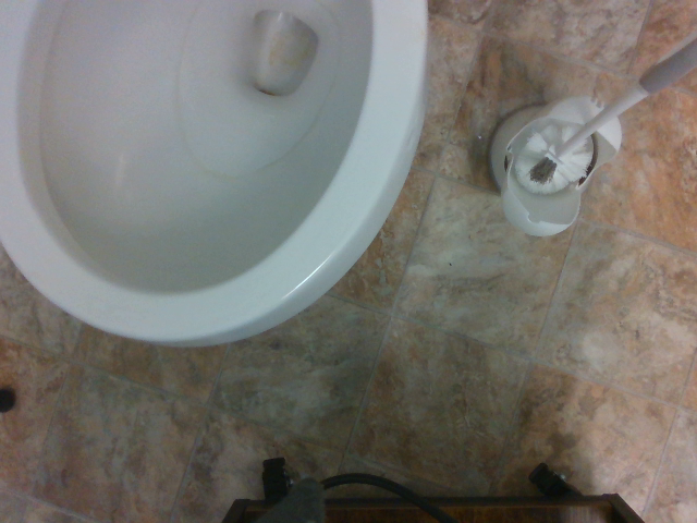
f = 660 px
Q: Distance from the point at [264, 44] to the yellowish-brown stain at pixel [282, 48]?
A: 2.2 centimeters
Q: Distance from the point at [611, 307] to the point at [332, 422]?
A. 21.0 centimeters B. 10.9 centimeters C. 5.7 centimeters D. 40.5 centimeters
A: D
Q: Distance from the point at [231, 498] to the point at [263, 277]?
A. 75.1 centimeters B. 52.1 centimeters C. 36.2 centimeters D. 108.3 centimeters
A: B
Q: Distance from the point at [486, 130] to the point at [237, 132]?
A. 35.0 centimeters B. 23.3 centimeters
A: A
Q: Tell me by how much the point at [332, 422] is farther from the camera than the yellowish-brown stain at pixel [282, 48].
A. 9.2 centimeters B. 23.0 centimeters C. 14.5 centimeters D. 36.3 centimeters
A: C
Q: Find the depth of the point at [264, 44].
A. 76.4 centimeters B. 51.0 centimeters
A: A
